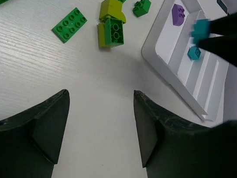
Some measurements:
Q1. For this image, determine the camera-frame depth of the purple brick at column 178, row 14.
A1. 19.2 inches.

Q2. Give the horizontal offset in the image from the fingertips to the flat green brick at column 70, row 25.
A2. Left by 2.4 inches.

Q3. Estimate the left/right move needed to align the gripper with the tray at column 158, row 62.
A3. Right by 5.0 inches.

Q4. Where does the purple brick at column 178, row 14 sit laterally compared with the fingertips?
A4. Right by 8.1 inches.

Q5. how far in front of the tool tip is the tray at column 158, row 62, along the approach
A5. 7.8 inches.

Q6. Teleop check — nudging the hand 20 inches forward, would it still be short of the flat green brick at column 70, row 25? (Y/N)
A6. N.

